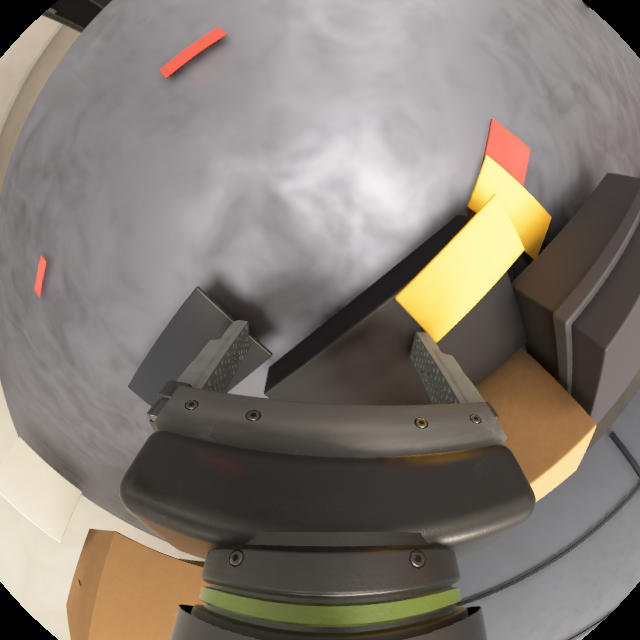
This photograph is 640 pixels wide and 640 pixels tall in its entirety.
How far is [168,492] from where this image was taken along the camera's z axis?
3.9 cm

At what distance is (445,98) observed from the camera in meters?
0.116

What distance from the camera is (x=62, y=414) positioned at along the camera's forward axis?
253mm

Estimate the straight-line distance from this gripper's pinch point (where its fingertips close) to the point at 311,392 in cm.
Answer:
4.6

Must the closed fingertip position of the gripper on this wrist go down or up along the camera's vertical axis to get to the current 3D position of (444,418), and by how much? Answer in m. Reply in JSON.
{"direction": "down", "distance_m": 0.018}

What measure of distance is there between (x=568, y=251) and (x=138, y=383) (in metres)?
0.380

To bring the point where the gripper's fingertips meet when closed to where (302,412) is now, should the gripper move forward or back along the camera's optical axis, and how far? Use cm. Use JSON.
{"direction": "back", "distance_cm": 9.3}

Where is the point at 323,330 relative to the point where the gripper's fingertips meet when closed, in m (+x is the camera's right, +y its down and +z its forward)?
(-0.005, -0.005, 0.020)

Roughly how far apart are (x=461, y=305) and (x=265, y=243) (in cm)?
14.1

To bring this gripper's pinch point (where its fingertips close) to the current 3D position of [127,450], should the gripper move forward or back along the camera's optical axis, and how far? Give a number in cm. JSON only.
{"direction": "forward", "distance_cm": 11.8}

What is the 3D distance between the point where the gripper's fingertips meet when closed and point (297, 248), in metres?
0.067

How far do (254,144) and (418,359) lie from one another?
17.7cm

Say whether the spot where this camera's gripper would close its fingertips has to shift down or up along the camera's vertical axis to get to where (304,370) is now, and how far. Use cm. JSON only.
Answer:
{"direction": "down", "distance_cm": 2.2}

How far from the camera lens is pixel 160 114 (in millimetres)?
111

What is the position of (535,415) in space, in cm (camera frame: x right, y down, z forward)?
(16.5, 7.3, 13.0)

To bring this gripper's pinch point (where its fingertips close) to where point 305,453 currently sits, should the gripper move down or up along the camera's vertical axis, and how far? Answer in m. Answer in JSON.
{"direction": "down", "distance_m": 0.022}

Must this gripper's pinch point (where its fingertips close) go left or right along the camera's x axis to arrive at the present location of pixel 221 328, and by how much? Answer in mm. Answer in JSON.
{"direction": "left", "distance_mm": 74}

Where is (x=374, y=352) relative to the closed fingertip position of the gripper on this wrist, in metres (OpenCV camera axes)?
(0.029, 0.009, 0.003)

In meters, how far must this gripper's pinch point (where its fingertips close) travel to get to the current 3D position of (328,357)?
0.012

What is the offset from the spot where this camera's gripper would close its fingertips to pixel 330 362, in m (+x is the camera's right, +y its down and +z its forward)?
(-0.001, 0.016, 0.005)
